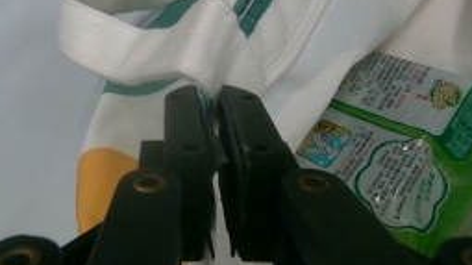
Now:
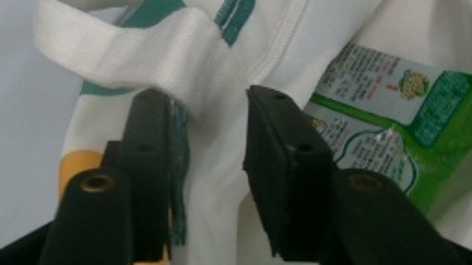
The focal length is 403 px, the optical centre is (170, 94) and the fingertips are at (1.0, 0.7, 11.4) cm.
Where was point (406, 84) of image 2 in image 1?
[436, 93]
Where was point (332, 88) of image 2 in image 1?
[358, 96]
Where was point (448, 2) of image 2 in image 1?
out of view
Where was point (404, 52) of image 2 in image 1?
[435, 62]
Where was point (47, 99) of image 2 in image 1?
[64, 97]
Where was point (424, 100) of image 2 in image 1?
[456, 111]
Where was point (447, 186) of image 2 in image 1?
out of view
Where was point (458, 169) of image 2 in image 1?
out of view
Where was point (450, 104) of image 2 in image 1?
out of view
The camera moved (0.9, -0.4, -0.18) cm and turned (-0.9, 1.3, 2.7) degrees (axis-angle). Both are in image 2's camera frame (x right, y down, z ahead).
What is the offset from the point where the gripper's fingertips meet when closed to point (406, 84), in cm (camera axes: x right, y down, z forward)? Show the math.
Match in image 1: (436, 93)
Lens distortion: small
With the camera's turn undone = (436, 93) rotated by (0.9, -1.3, -2.7) degrees = (423, 75)
Shift in x = 423 − 406 = 17 px
Pixels from centre = 423 − 170 = 253 px
Depth = (focal length × move right − pixels from centre × move ahead) ÷ shift = (403 × 0.9 − 253 × (-0.18)) ÷ 17 = (362.7 − (-45.54)) ÷ 17 = 408.24 ÷ 17 = 24.0 cm
Right of the camera = (x − centre x) × depth ÷ focal length = (406 − 170) × 24.0 ÷ 403 = 14.1 cm
Down from the camera = (y − centre y) × depth ÷ focal length = (84 − 94) × 24.0 ÷ 403 = -0.6 cm
From the fingertips = (right, down, depth) − fingertips = (14.1, -0.6, 24.0) − (1.0, 0.7, 11.4) = (13.1, -1.3, 12.6) cm
Is that point where the fingertips would close? no
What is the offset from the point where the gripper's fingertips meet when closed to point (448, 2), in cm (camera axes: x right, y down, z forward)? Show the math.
Match in image 1: out of view, so can't triangulate
Depth by eye ≈ 26.2 cm
Right of the camera ≈ 18.3 cm
Down from the camera ≈ -6.1 cm
From the fingertips = (right, down, depth) − fingertips = (18.3, -6.1, 26.2) − (1.0, 0.7, 11.4) = (17.3, -6.8, 14.8) cm
Is that point where the fingertips would close? no
